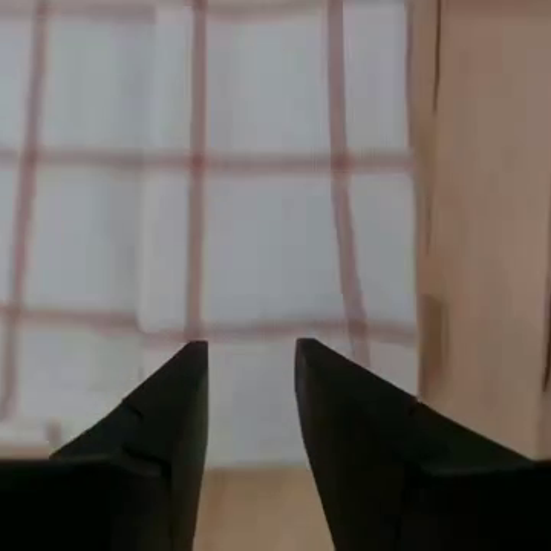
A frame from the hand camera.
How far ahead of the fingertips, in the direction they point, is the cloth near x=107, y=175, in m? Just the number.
0.107
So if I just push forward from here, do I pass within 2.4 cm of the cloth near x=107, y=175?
No
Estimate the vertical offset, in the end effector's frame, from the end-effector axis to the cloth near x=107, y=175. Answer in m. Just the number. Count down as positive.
-0.027
